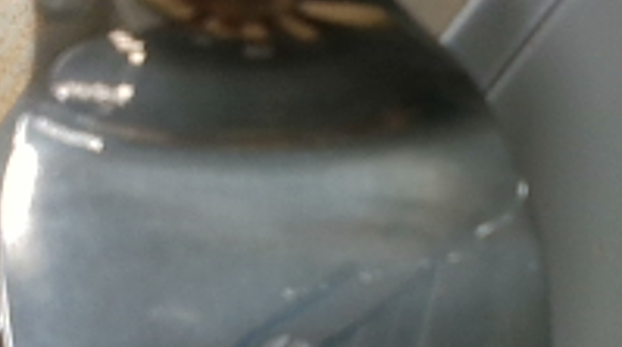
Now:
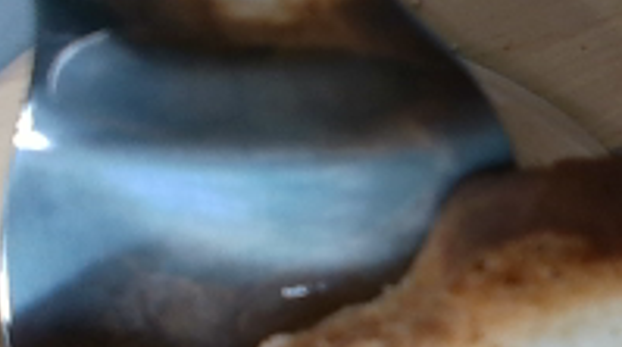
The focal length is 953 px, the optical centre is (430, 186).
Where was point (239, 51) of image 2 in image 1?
moved
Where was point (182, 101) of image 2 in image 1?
moved
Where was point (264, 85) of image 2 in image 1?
moved
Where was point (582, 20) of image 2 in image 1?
out of view
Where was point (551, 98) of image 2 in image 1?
out of view
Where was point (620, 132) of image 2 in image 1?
out of view
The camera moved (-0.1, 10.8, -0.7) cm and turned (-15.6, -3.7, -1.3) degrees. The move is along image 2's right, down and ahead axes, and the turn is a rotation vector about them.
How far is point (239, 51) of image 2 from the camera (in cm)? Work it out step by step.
In image 1: it moved, so can't triangulate
Estimated depth: about 7.2 cm
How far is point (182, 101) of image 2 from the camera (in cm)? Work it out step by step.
In image 1: it moved, so can't triangulate
Estimated depth: about 7.3 cm
